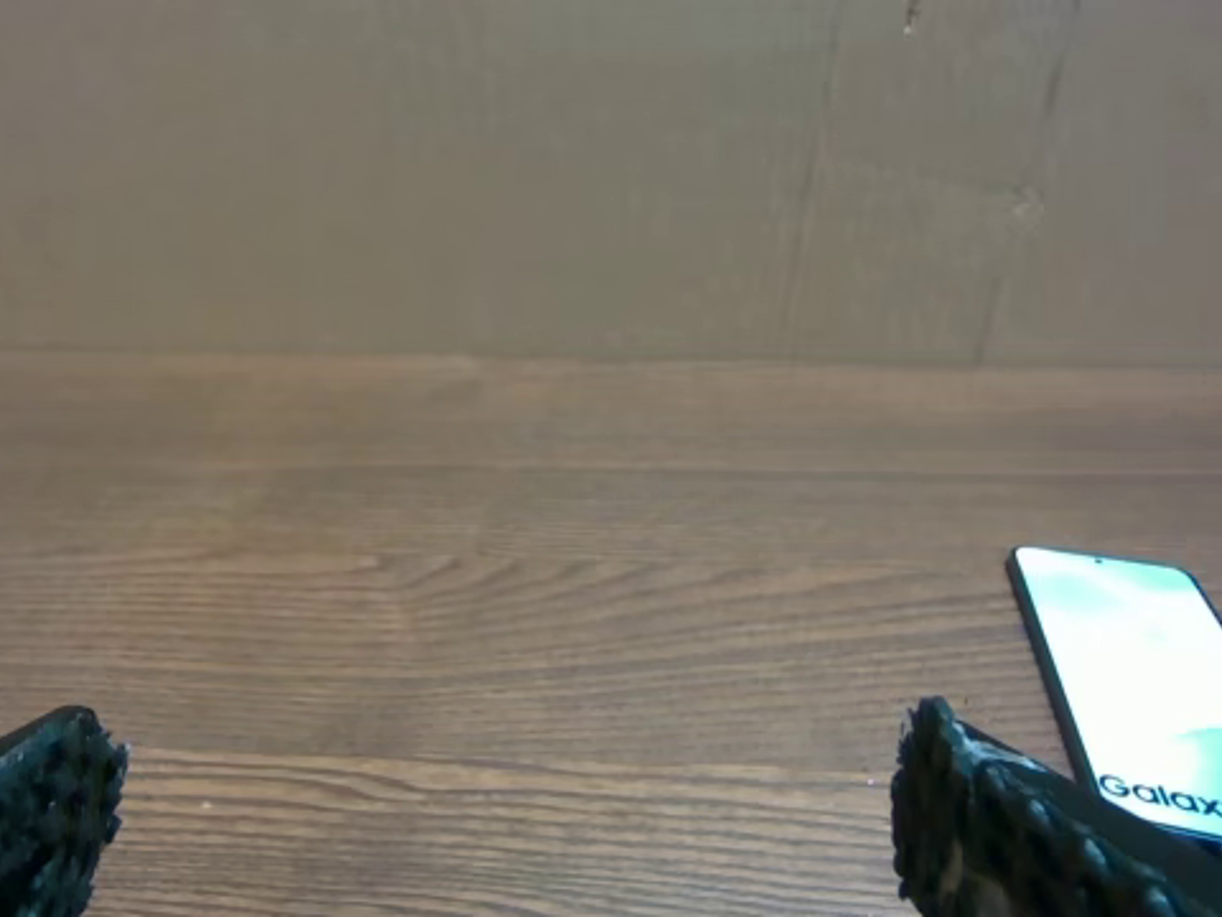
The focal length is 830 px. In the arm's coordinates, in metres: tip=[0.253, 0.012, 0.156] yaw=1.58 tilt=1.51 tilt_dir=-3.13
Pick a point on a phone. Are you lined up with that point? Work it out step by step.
Phone: at (1190, 755)
Where the gripper would land, going straight down: below the image
Gap right in the image ≈ 0.239 m
Gap up in the image ≈ 0.134 m
Image right, in the arm's axes = (cos(yaw), sin(yaw)) = (cos(1.58), sin(1.58)) = (-0.009, 1.000)
Image up, in the arm's axes = (-sin(yaw), cos(yaw)) = (-1.000, -0.009)
Move = gap right × image right + gap up × image up = 0.239 × (-0.009, 1.000) + 0.134 × (-1.000, -0.009) = (-0.136, 0.238) m
Target = tip + move = (0.253, 0.012) + (-0.136, 0.238) = (0.117, 0.250) m
Length of the move = √((-0.136)² + 0.238²) = 0.274 m
Lined up (within 0.02 m)? 0.274 ≥ 0.02, so no
